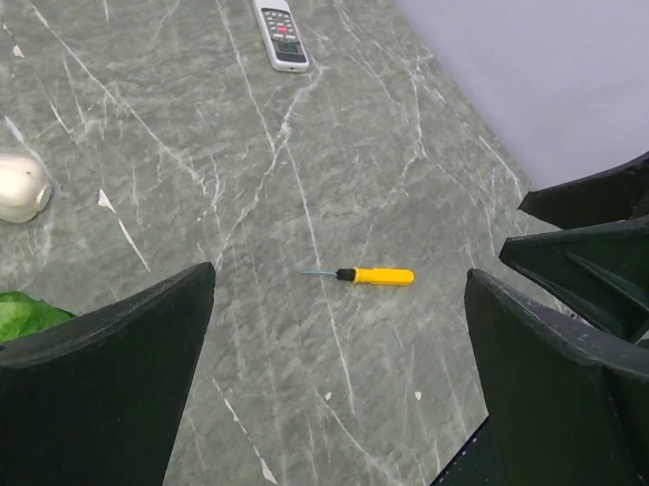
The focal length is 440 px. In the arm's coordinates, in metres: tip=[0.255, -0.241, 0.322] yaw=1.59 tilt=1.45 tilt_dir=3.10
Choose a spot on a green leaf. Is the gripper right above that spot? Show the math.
Green leaf: pixel (26, 316)
Going straight down, the gripper lands at: (201, 407)
Offset right in the image ≈ -0.117 m
Offset up in the image ≈ 0.014 m
Image right, in the arm's axes = (cos(yaw), sin(yaw)) = (cos(1.59), sin(1.59)) = (-0.019, 1.000)
Image up, in the arm's axes = (-sin(yaw), cos(yaw)) = (-1.000, -0.019)
Move = offset right × image right + offset up × image up = -0.117 × (-0.019, 1.000) + 0.014 × (-1.000, -0.019) = (-0.012, -0.117) m
Target = tip + move = (0.255, -0.241) + (-0.012, -0.117) = (0.243, -0.358) m
Length of the move = √((-0.012)² + (-0.117)²) = 0.118 m
Lined up (within 0.02 m)? 0.118 ≥ 0.02, so no
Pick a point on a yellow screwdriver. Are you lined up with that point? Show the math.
Yellow screwdriver: pixel (377, 276)
Going straight down, the gripper lands at: (201, 407)
Offset right in the image ≈ 0.167 m
Offset up in the image ≈ 0.154 m
Image right, in the arm's axes = (cos(yaw), sin(yaw)) = (cos(1.59), sin(1.59)) = (-0.019, 1.000)
Image up, in the arm's axes = (-sin(yaw), cos(yaw)) = (-1.000, -0.019)
Move = offset right × image right + offset up × image up = 0.167 × (-0.019, 1.000) + 0.154 × (-1.000, -0.019) = (-0.157, 0.164) m
Target = tip + move = (0.255, -0.241) + (-0.157, 0.164) = (0.098, -0.077) m
Length of the move = √((-0.157)² + 0.164²) = 0.227 m
Lined up (within 0.02 m)? 0.227 ≥ 0.02, so no
